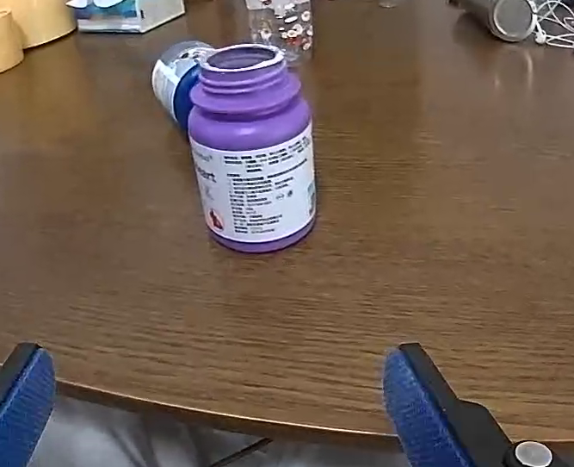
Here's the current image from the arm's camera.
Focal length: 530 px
For the log: distance between the point at (524,142) and the point at (442,243) (cm)?
That's roughly 14.0 centimetres.
Compute the depth of the point at (353,156) in camera coordinates. In cm, please.
35.6 centimetres or so.
The point at (294,289) to the point at (211,347), how far (cm)?
It comes to 5.1 centimetres.
Find the distance between the point at (353,156) and the point at (512,171). In cm, please.
It's about 11.0 centimetres.
i need the depth for the point at (294,289)
In cm, please.
Its depth is about 26.0 centimetres.
Is the point at (442,243) nearer the camera than the point at (512,171) is? True or false?
true
Would you say the point at (524,142) or the point at (85,133) is farther from the camera?
Farther: the point at (85,133)
